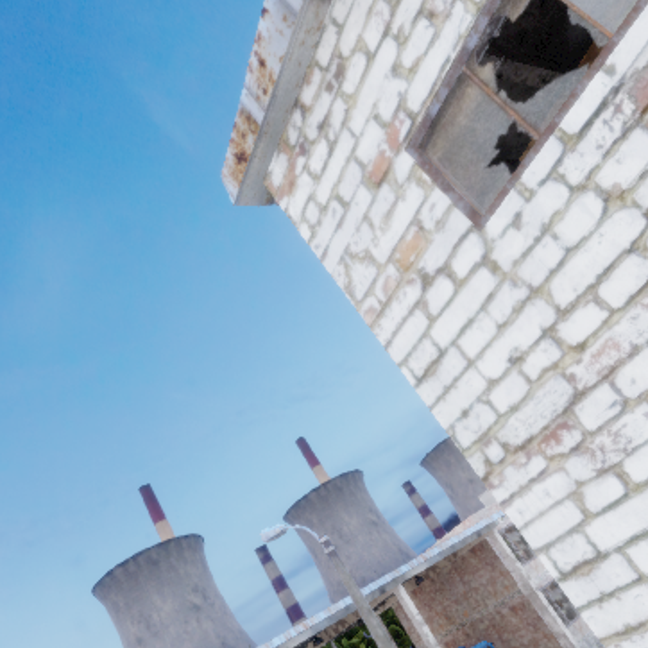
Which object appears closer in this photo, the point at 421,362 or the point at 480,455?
the point at 480,455

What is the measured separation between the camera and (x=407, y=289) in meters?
5.24

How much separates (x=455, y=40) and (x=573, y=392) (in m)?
2.77

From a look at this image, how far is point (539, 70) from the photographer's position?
7469 mm

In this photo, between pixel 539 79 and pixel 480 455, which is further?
pixel 539 79

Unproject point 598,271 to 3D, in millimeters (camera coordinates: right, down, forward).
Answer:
(1838, -327, 3904)

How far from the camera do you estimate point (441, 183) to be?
15.9 feet

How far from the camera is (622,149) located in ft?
12.2

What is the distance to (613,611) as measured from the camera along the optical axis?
402 cm

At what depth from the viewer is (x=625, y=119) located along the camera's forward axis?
3.70 m

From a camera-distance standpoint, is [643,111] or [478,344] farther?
[478,344]

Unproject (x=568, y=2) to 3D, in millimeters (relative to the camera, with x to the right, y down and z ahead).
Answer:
(2976, -3838, 7514)

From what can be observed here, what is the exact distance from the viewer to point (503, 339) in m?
4.52

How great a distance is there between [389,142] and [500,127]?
3973mm

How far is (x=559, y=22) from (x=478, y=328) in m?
5.08

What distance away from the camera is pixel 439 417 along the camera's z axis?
5110mm

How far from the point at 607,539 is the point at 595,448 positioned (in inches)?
27.0

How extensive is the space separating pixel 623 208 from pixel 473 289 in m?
1.25

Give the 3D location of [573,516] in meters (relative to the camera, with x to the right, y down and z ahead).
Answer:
(1.89, 1.47, 4.19)

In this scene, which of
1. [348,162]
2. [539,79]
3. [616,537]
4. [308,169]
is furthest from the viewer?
[539,79]

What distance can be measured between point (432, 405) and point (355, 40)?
10.8 feet

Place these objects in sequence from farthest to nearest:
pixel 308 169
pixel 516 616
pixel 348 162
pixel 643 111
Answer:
pixel 516 616
pixel 308 169
pixel 348 162
pixel 643 111

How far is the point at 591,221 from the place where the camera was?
391 cm
